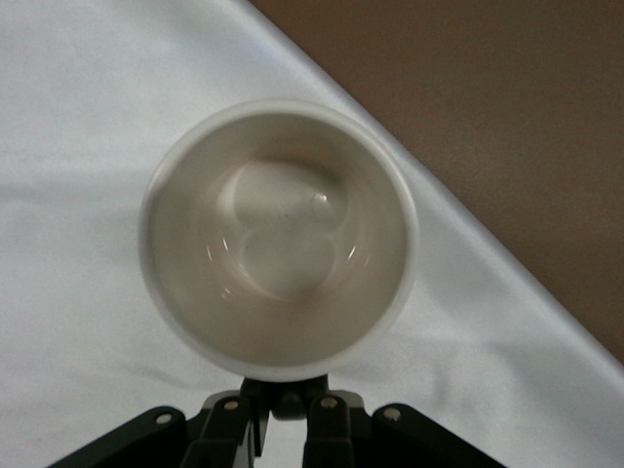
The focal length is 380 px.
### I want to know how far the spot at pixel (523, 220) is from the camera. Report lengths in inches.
Estimated at 8.9 inches.

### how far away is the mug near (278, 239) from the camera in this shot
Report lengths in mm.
The mug near (278, 239) sits about 179 millimetres away.

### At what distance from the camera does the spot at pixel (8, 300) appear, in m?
Approximately 0.230 metres.

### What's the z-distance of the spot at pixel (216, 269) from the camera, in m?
The spot at pixel (216, 269) sits about 0.168 metres away.

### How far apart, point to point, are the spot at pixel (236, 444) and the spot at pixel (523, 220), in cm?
20.5 centimetres or so.

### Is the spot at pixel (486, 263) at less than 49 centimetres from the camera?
Yes

